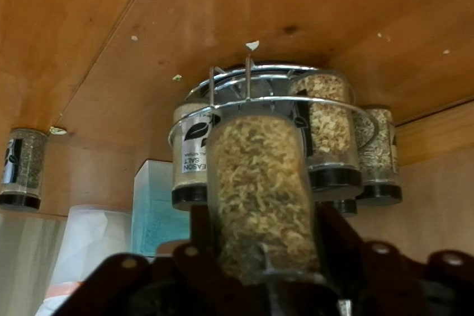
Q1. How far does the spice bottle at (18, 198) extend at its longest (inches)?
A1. 3.7

